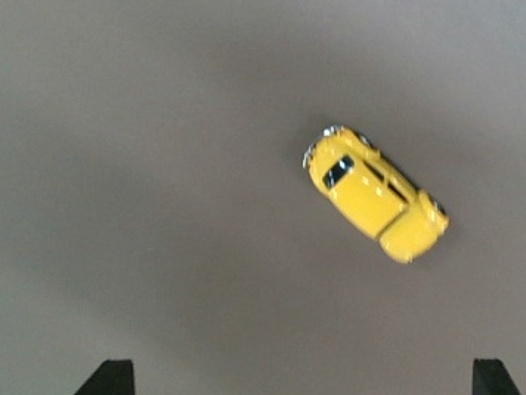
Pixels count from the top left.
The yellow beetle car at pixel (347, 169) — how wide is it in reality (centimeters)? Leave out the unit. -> 4.7
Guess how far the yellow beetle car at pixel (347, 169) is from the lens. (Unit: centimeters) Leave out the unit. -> 37.1
